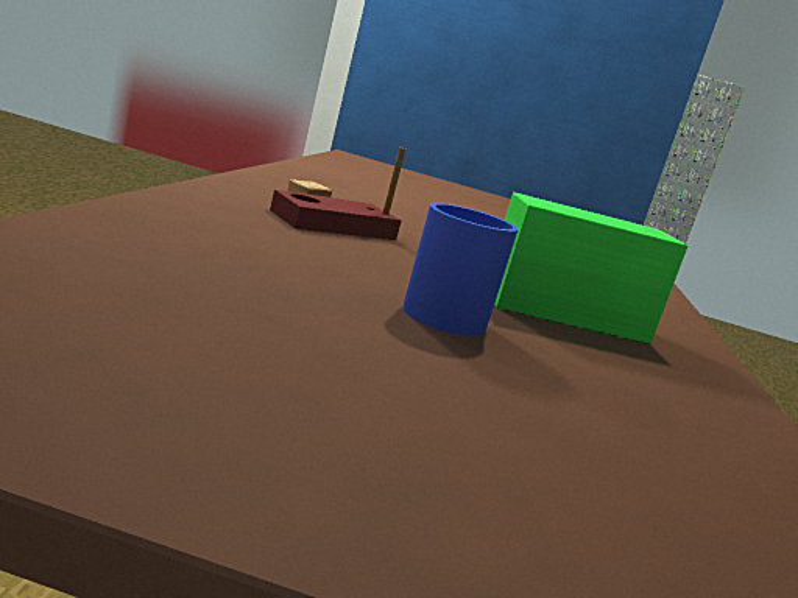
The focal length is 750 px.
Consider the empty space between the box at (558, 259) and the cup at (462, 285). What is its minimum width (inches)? Approximately 1.8 in.
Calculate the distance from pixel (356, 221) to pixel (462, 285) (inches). Approximately 9.5 in.
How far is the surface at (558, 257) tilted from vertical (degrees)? Approximately 0 deg.
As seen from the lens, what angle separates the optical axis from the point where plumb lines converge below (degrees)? Approximately 74 deg.
